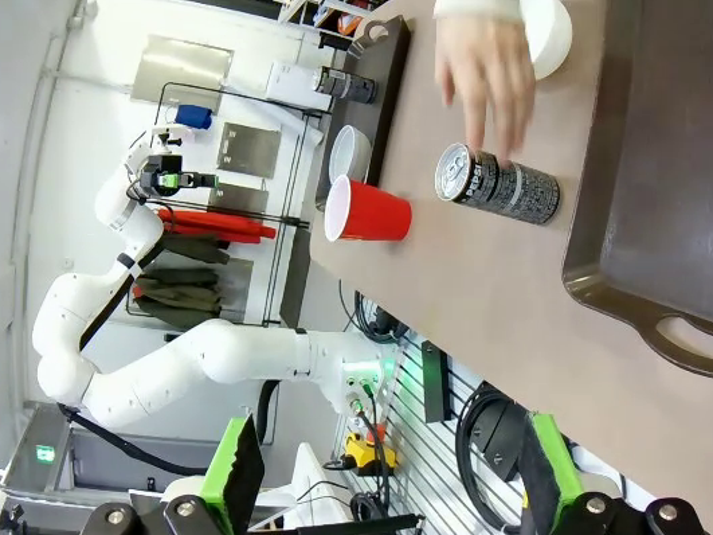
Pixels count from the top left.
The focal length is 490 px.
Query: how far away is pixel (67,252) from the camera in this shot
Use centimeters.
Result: 380.0
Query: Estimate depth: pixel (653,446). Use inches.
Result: 11.8
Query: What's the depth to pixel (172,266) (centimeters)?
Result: 424.9
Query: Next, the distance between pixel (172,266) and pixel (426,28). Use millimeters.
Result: 3957
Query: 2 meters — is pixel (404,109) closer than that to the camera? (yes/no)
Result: Yes.
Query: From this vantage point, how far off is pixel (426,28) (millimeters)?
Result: 742
